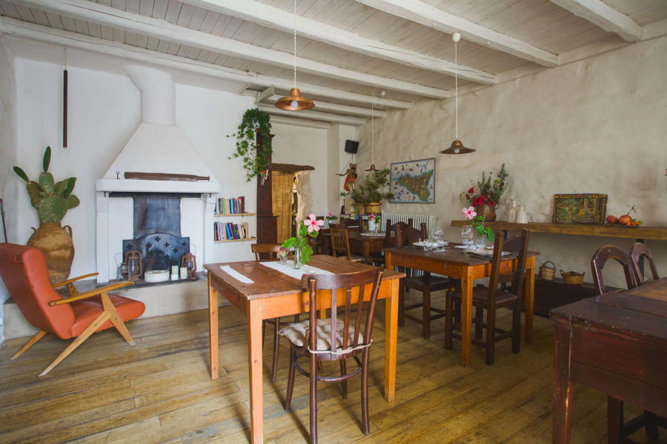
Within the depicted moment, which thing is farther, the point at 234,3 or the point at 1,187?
the point at 1,187

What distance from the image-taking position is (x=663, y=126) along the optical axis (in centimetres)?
345

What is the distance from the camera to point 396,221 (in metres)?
6.54

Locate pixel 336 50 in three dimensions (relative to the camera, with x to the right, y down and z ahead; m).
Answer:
(0.03, -1.96, 4.09)

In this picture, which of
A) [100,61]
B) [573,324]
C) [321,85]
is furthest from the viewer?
[321,85]

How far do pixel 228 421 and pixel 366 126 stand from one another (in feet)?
20.8

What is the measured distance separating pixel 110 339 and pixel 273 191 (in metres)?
4.92

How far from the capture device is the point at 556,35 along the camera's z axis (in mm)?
3705

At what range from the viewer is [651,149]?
354cm

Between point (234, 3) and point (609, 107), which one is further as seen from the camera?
point (609, 107)

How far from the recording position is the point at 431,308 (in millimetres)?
3385

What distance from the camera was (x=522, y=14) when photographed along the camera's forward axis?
3.26m

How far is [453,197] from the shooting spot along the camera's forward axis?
5.54 meters

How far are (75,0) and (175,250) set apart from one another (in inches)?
113

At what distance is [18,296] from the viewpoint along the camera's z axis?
8.80 feet

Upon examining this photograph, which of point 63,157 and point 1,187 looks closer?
point 1,187

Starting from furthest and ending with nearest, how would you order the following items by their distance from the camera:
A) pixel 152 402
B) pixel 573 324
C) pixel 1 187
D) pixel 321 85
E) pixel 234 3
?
1. pixel 321 85
2. pixel 1 187
3. pixel 234 3
4. pixel 152 402
5. pixel 573 324

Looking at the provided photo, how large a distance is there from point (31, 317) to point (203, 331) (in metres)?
1.32

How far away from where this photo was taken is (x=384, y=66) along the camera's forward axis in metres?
4.61

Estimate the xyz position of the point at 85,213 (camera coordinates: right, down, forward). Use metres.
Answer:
(-3.08, -0.11, 4.46)

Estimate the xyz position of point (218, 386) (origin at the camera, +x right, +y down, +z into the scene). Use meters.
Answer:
(-0.78, 1.11, 2.42)

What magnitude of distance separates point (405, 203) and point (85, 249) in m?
4.83

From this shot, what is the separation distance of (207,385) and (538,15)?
416 centimetres
